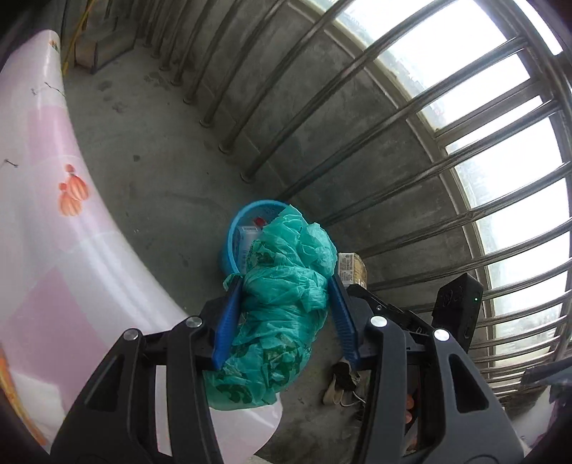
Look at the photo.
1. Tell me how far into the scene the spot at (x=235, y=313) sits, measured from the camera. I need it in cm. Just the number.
9.4
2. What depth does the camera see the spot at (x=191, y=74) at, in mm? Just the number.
732
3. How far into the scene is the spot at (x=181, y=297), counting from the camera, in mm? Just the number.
565
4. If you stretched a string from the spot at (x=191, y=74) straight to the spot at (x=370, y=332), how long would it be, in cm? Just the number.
108.3
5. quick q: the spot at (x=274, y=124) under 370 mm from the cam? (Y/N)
N
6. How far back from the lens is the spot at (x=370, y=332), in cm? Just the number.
6.9
